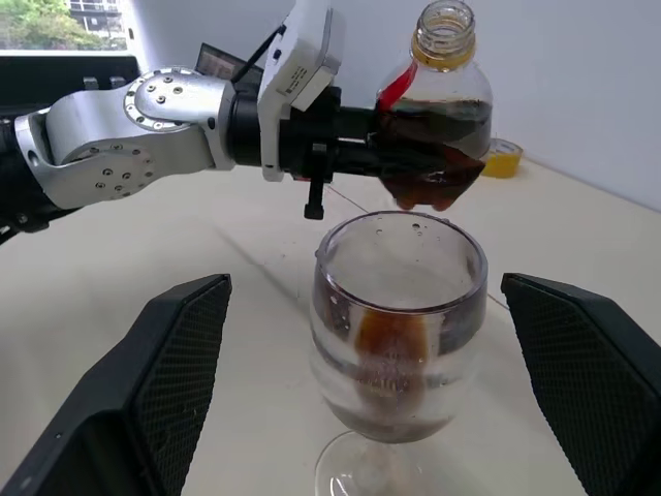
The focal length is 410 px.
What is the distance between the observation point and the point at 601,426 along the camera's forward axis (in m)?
0.067

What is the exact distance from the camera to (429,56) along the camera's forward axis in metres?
0.212

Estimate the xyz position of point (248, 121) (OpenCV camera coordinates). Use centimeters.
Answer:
(-4.7, -7.9, 25.6)

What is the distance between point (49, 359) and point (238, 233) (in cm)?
21.0

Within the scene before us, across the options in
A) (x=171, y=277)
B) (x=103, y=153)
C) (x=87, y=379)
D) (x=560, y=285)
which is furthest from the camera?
(x=171, y=277)

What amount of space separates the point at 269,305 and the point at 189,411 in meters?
0.279

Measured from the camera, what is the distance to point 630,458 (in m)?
0.062

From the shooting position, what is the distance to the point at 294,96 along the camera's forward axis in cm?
22.7

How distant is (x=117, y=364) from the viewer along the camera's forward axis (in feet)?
0.204

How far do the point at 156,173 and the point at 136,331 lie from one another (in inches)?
8.71

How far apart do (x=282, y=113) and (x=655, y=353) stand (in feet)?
0.700

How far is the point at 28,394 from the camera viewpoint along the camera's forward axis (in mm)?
272

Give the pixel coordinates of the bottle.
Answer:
(434, 115)

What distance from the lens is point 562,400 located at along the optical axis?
7.9 centimetres

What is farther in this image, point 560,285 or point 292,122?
point 292,122

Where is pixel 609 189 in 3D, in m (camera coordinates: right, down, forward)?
(0.443, -0.087, 0.622)

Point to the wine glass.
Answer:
(398, 311)

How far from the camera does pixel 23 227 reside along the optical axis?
0.877 ft
